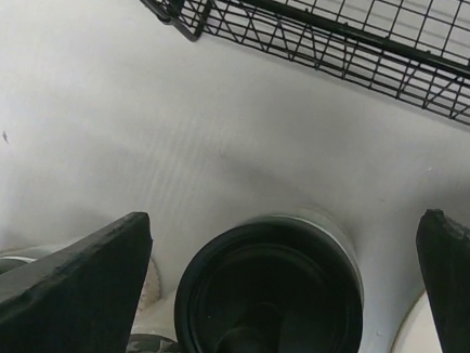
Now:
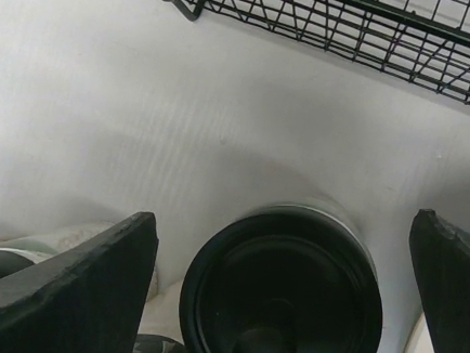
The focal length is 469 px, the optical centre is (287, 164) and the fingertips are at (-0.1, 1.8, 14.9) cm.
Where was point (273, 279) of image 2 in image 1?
[261, 284]
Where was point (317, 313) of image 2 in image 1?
[302, 316]
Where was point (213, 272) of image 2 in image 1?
[207, 276]
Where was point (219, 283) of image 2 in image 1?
[211, 286]
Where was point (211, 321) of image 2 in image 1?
[204, 321]
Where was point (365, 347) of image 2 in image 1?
[347, 348]
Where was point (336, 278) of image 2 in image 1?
[320, 285]
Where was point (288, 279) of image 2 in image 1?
[275, 284]
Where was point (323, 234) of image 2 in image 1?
[310, 244]
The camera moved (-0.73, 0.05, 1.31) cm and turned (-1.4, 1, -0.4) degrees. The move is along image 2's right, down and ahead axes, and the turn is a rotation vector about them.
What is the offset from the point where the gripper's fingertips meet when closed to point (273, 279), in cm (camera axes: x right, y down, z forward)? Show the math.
In image 1: (261, 284)
Lens distortion: small
Corrected for the turn = (261, 284) rotated by (1.4, -1, 0.4) degrees = (252, 272)
Disparity in x = 252 - 273 = -21 px
Pixels from centre = 252 - 287 = -35 px
Depth = (focal length × move right - pixels from centre × move ahead) / disparity = (469 × (-0.73) - (-35) × 1.31) / (-21) = (-342.37 - (-45.85)) / (-21) = -296.52 / (-21) = 14.1 cm
Right of the camera = (x - centre x) × depth / focal length = (273 - 287) × 14.1 / 469 = -0.4 cm
Down from the camera = (y - centre y) × depth / focal length = (279 - 164) × 14.1 / 469 = 3.5 cm
From the fingertips = (right, down, depth) - fingertips = (-0.4, 3.5, 14.1) - (-0.1, 1.8, 14.9) = (-0.3, 1.7, -0.8) cm
Would closing now pinch that exact spot? yes
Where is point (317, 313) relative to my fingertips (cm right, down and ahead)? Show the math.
In image 1: (302, 316)
Lens distortion: small
Corrected for the turn = (302, 316) rotated by (1.4, -1, 0.4) degrees = (293, 303)
Disparity in x = 293 - 317 = -24 px
Pixels from centre = 293 - 287 = 6 px
Depth = (focal length × move right - pixels from centre × move ahead) / disparity = (469 × (-0.73) - 6 × 1.31) / (-24) = (-342.37 - 7.86) / (-24) = -350.23 / (-24) = 14.6 cm
Right of the camera = (x - centre x) × depth / focal length = (317 - 287) × 14.6 / 469 = 0.9 cm
Down from the camera = (y - centre y) × depth / focal length = (313 - 164) × 14.6 / 469 = 4.6 cm
From the fingertips = (right, down, depth) - fingertips = (0.9, 4.6, 14.6) - (-0.1, 1.8, 14.9) = (1.0, 2.8, -0.3) cm
Would closing now pinch that exact spot? maybe
